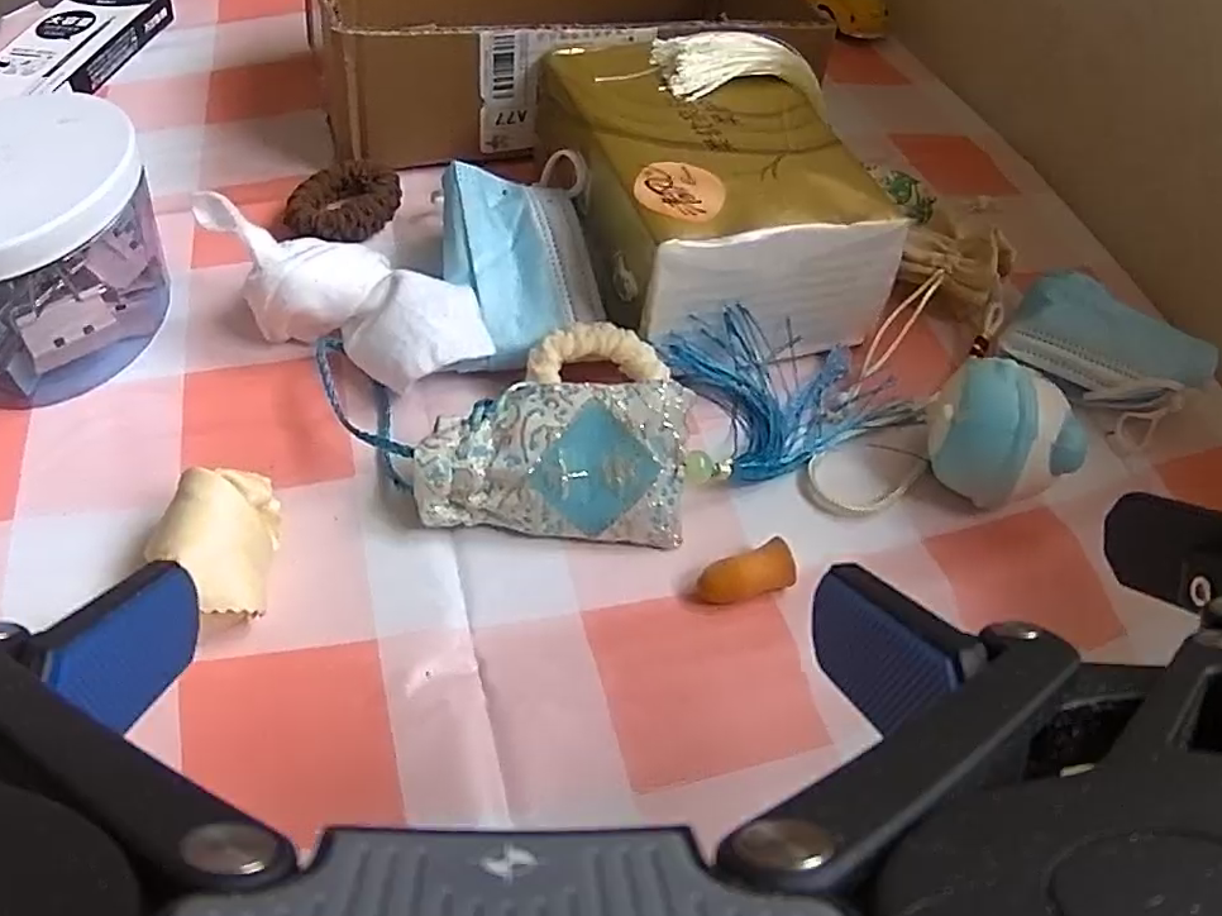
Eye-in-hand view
Measured from the camera's view, what's the offset of the brocade sachet at (562, 467) from the tissue pack at (720, 208) in left/right, up/down and forward/back? Answer: Left by 52 millimetres, down by 77 millimetres, back by 32 millimetres
Is the width of the brocade sachet at (562, 467) too great for fingers that open to 20 millimetres? Answer yes or no. Answer: Yes
